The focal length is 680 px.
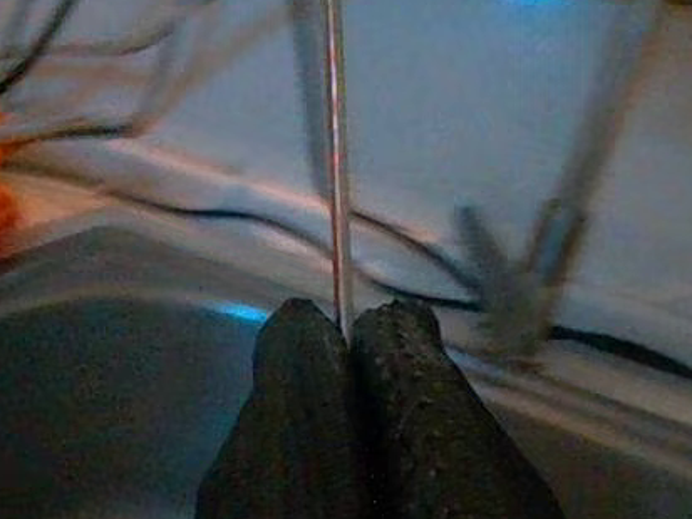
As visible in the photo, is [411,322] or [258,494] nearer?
[258,494]

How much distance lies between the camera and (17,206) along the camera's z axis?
37.0 cm

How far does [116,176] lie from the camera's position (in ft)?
1.607

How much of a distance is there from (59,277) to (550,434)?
0.895 feet

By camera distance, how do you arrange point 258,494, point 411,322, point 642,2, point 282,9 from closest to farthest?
1. point 258,494
2. point 411,322
3. point 642,2
4. point 282,9

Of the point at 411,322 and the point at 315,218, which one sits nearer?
the point at 411,322

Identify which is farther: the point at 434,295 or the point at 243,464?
the point at 434,295

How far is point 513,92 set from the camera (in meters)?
0.383

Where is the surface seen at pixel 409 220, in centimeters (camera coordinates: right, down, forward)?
(3.8, -2.4, 42.6)

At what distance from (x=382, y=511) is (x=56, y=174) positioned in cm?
48.1

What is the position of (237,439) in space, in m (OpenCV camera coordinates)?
(-0.011, 0.019, 0.068)

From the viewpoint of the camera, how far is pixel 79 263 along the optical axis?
37.6 cm

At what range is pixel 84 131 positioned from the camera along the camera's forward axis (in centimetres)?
33.2

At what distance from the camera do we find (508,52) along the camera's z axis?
37.9 centimetres

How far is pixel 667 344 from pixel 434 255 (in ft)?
0.477

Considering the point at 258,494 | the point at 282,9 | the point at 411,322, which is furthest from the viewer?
the point at 282,9

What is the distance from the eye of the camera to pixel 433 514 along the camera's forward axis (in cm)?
5.9

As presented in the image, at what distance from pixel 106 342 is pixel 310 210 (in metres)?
0.161

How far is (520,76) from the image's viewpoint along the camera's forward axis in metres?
0.380

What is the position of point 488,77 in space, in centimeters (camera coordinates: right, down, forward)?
(7.7, -10.0, 38.5)

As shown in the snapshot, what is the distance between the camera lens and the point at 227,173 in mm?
469

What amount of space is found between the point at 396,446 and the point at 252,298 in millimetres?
324

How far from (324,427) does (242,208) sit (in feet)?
1.346
